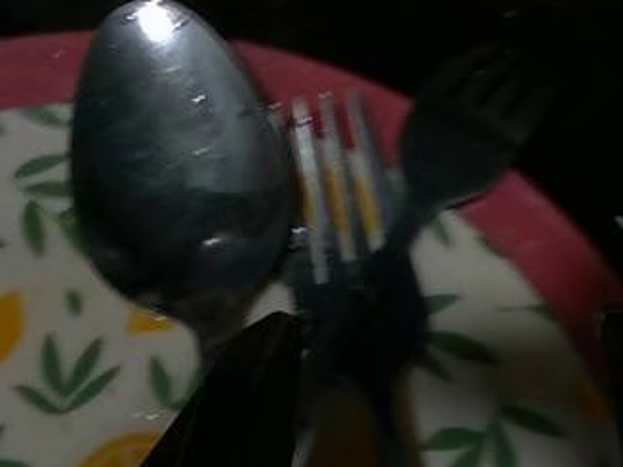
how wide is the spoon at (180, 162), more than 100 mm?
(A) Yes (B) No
B
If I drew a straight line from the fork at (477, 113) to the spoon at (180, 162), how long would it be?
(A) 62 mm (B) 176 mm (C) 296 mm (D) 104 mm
A
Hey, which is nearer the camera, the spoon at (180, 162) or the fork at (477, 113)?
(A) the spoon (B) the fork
A
